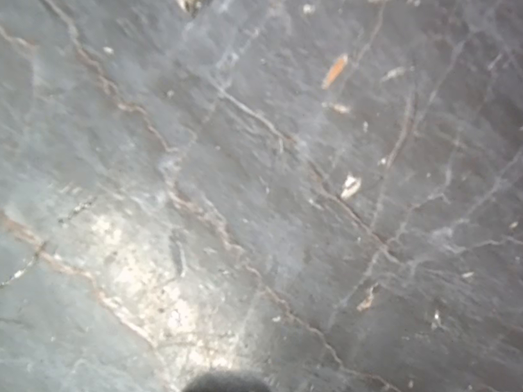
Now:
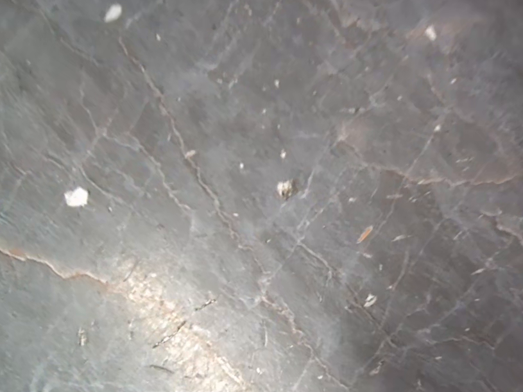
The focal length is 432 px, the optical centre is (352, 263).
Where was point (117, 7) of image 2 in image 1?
out of view
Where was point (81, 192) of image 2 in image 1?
out of view
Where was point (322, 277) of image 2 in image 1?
[267, 151]
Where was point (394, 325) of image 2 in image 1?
[394, 226]
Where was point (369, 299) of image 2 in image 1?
[349, 185]
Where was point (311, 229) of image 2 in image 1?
[242, 67]
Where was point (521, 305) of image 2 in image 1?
out of view
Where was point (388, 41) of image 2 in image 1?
out of view
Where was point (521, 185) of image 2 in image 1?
out of view
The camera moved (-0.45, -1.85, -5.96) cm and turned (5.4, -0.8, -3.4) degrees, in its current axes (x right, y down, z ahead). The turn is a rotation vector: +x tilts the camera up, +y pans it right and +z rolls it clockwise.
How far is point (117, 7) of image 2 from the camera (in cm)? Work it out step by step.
Same point in image 1: out of view, so can't triangulate
Estimated depth ≈ 14.6 cm
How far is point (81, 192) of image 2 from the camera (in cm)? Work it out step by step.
Same point in image 1: out of view, so can't triangulate
Estimated depth ≈ 15.0 cm
